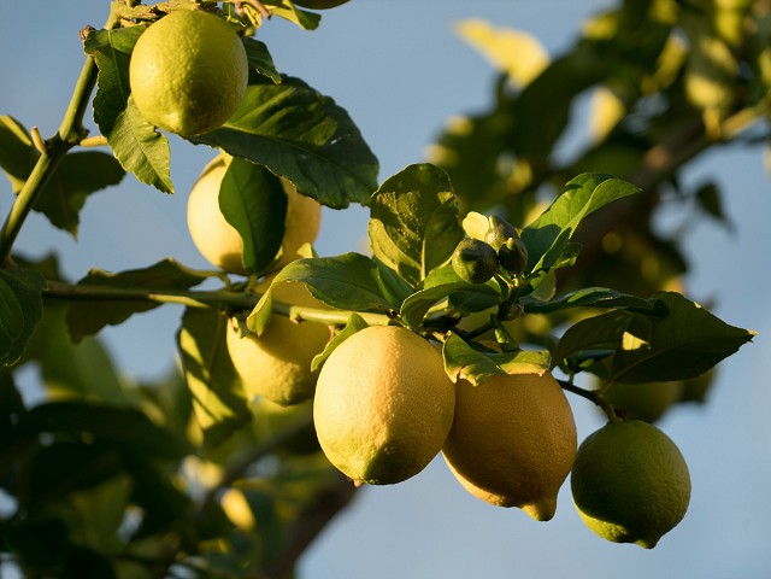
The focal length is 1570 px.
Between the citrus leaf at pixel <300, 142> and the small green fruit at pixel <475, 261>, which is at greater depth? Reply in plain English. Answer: Given the citrus leaf at pixel <300, 142> and the small green fruit at pixel <475, 261>, the farther one from the lens is the citrus leaf.
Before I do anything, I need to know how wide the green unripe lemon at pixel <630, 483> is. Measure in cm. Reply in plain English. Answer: In reality, the green unripe lemon at pixel <630, 483> is 5.7 centimeters wide.
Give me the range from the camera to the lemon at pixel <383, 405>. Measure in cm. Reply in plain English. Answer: The estimated depth of the lemon at pixel <383, 405> from the camera is 71.4 centimeters.
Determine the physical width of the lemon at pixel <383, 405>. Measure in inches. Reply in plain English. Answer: The width of the lemon at pixel <383, 405> is 2.9 inches.
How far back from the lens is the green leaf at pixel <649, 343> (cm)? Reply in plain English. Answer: Measured from the camera, the green leaf at pixel <649, 343> is 80.5 centimeters away.
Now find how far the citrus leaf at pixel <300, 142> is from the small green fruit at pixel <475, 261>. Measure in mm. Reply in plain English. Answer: The citrus leaf at pixel <300, 142> lies at a distance from the small green fruit at pixel <475, 261> of about 167 millimeters.
